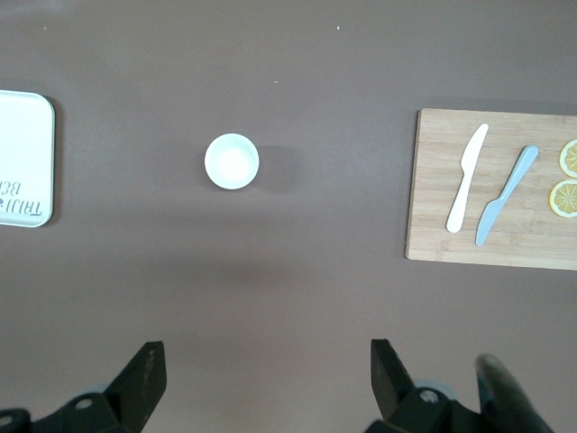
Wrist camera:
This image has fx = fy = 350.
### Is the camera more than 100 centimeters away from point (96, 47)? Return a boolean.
false

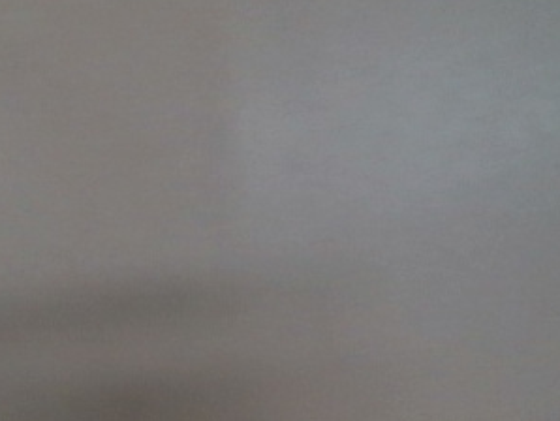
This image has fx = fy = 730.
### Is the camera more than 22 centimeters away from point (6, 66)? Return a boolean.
true

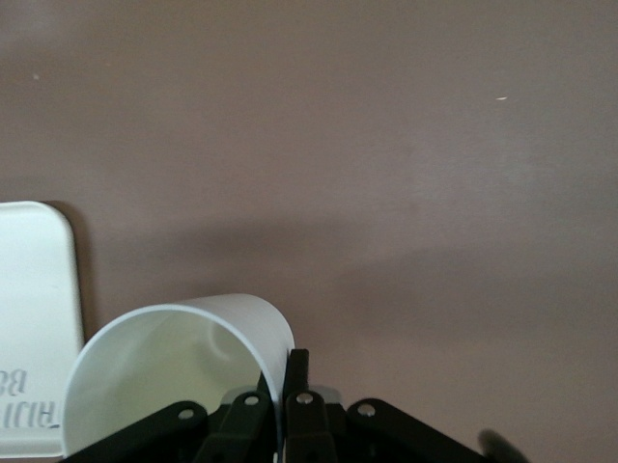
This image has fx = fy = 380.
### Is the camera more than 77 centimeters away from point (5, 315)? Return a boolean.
false

